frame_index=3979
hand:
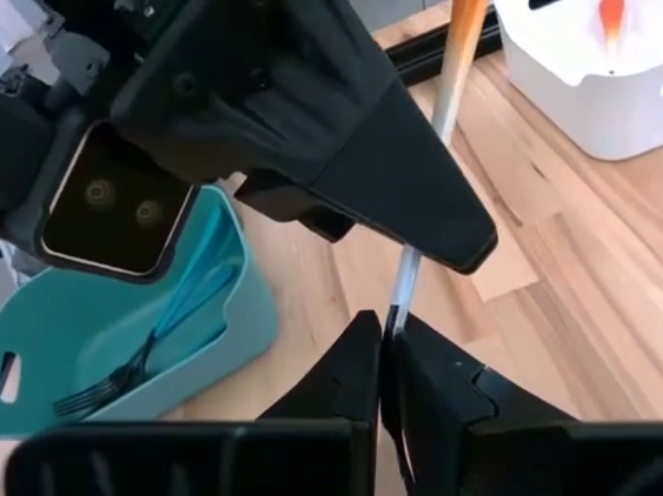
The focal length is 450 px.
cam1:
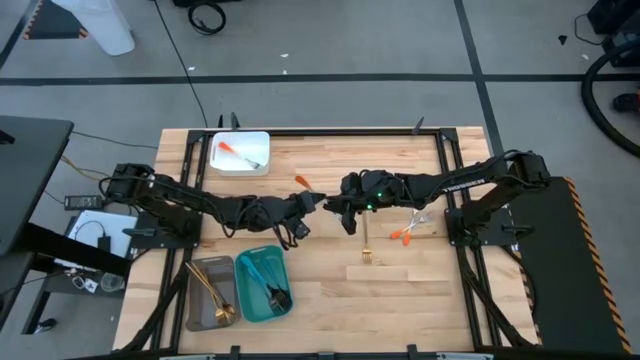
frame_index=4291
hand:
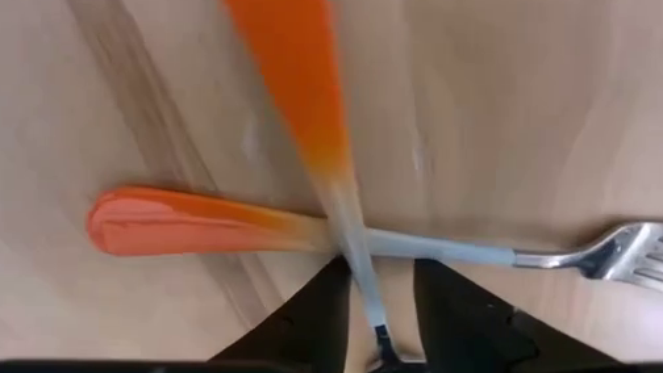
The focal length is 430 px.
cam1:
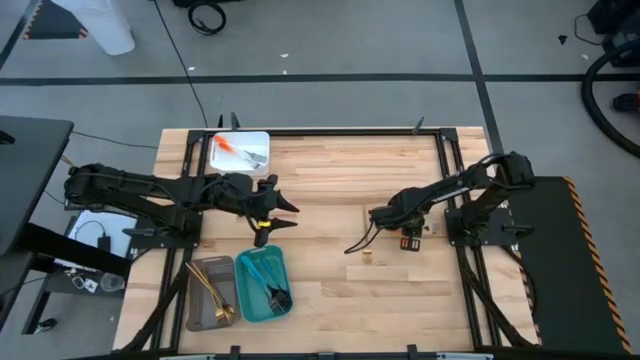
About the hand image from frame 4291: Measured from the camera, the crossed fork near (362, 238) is 95 millimeters away.
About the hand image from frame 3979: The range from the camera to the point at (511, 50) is 417 millimeters.
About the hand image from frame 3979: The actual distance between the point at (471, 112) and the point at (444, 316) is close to 240 millimeters.
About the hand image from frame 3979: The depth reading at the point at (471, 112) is 447 millimeters.
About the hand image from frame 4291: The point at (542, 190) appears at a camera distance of 91 millimeters.
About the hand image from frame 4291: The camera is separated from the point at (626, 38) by 74 millimeters.
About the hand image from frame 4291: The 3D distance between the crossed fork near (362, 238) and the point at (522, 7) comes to 54 millimeters.
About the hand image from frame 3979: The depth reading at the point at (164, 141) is 103 millimeters.
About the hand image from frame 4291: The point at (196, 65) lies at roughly 72 millimeters from the camera.
